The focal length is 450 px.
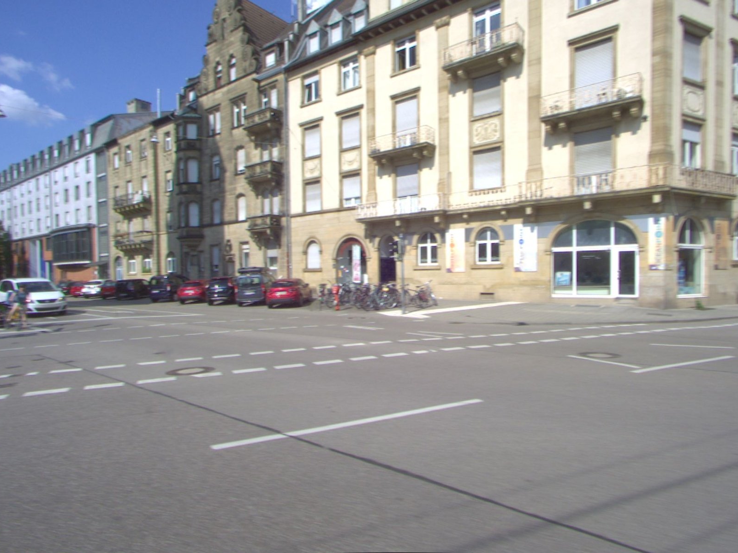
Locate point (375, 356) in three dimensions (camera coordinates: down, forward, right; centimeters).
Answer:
(152, 894, 14)

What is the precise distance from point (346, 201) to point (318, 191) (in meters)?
2.73

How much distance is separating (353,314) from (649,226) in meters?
12.9

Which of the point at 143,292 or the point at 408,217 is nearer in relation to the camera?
the point at 408,217

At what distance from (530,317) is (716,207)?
10.6 metres

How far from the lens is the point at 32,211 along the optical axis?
70.4 metres

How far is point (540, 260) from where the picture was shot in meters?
21.0

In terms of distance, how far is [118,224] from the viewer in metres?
51.2

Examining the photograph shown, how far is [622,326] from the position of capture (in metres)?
14.0

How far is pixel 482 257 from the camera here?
27909 mm

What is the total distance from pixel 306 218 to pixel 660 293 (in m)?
21.6

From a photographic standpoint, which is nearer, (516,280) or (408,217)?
(516,280)

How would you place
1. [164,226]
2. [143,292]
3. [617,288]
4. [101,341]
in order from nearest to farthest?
[101,341], [617,288], [143,292], [164,226]

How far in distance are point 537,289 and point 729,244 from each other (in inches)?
339

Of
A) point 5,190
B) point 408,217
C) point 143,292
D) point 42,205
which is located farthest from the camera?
point 5,190

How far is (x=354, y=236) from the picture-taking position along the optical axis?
28.6m

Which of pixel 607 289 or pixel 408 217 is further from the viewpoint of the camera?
pixel 408 217

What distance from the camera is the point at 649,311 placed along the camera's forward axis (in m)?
17.6

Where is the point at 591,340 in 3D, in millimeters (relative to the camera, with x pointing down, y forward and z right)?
(1522, 10884, 5492)

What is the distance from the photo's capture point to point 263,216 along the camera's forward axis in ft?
108

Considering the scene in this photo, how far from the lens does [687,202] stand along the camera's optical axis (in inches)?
718

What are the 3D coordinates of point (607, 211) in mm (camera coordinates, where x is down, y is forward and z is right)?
(-2708, 19054, 10306)

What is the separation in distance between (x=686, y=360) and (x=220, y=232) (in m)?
35.6
